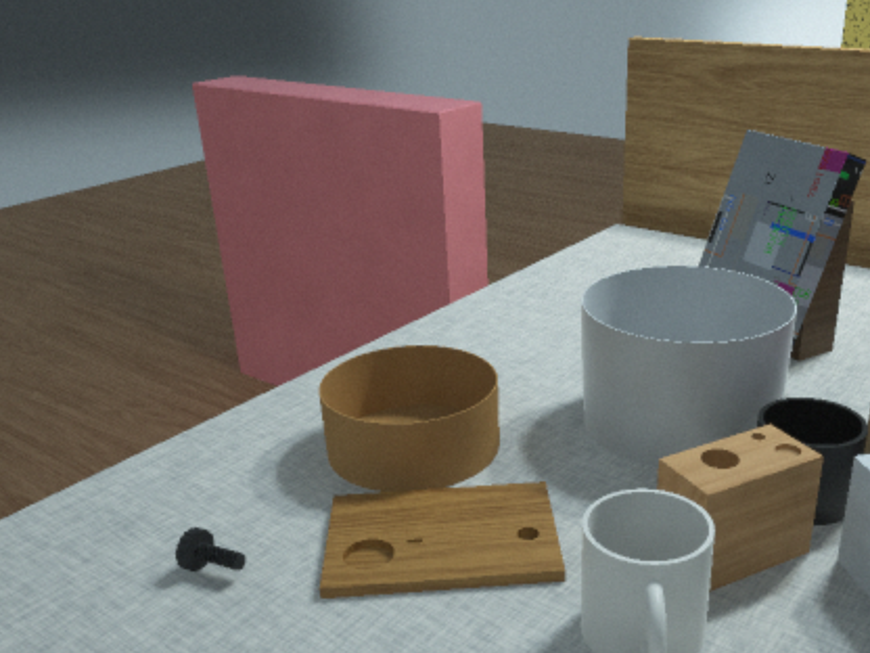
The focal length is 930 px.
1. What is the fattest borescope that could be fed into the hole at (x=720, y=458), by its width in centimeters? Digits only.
2.5
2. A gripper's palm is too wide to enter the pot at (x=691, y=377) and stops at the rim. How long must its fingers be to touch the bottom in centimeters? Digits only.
10.4
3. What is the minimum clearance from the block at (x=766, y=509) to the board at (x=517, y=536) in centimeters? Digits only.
6.3
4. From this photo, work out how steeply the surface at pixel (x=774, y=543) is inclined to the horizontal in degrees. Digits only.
90
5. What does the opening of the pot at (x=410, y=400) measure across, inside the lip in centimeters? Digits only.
14.0
